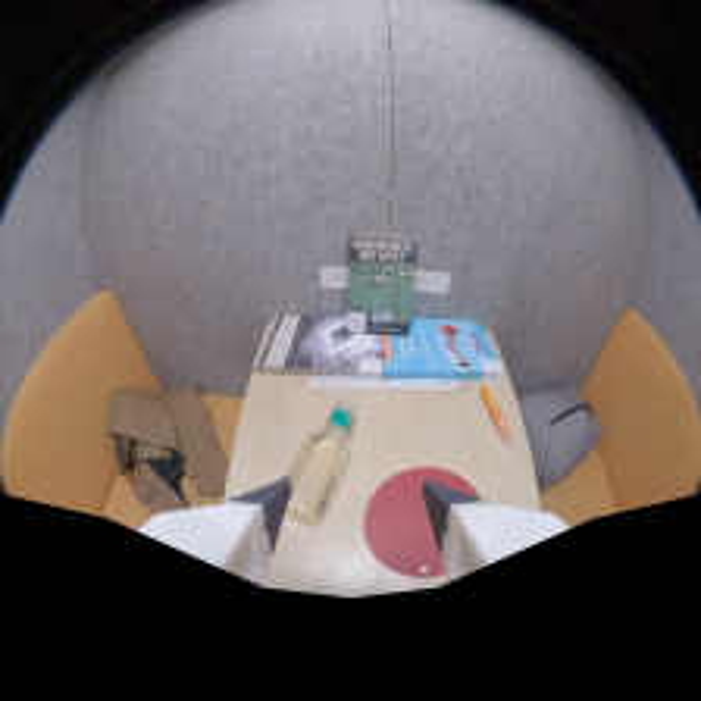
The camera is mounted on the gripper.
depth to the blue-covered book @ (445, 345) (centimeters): 57
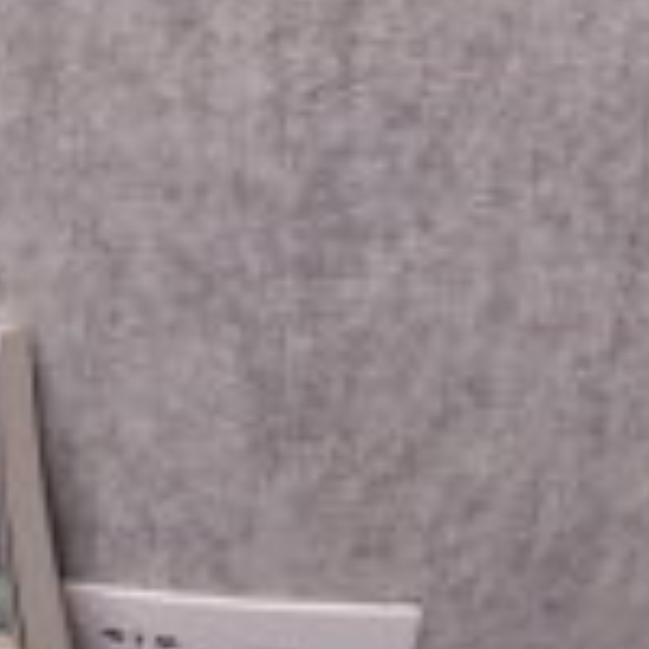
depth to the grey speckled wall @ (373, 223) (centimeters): 11
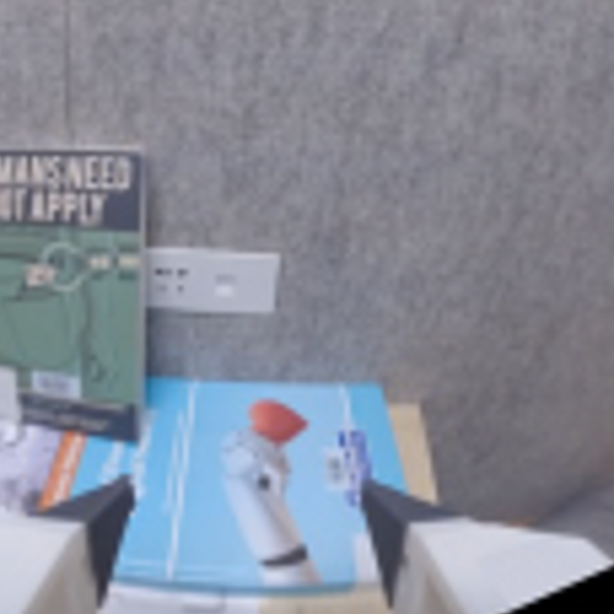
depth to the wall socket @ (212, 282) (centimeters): 34
